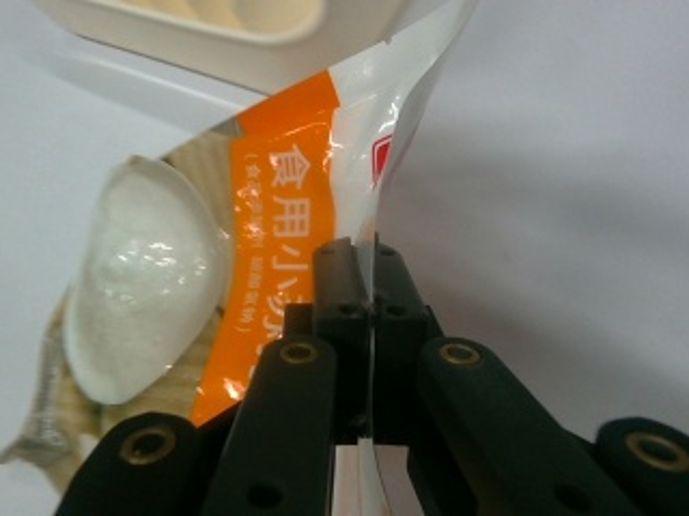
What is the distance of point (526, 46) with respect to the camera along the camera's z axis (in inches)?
7.94

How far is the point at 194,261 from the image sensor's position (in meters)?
0.185

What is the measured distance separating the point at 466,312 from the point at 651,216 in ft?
0.230

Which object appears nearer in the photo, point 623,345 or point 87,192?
point 623,345

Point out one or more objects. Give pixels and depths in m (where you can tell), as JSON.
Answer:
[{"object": "tray", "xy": [227, 33], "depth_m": 0.178}, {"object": "bag", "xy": [280, 239]}]

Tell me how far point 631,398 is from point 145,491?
5.99 inches

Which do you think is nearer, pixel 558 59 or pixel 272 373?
pixel 272 373

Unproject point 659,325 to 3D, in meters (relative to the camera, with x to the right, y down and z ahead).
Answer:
(0.100, 0.022, 0.157)

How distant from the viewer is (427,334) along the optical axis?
0.082 metres

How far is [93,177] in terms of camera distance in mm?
235

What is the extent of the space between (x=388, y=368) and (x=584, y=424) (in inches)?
4.06

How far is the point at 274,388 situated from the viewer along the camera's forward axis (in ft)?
0.213

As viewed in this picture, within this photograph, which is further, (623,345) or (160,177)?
(160,177)

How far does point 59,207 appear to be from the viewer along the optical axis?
23.3 cm

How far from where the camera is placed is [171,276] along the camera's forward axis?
0.187 m

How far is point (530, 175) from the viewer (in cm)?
18.2

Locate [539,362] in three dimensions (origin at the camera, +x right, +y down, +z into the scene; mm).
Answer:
(64, 35, 161)

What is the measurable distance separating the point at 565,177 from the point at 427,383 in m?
0.137
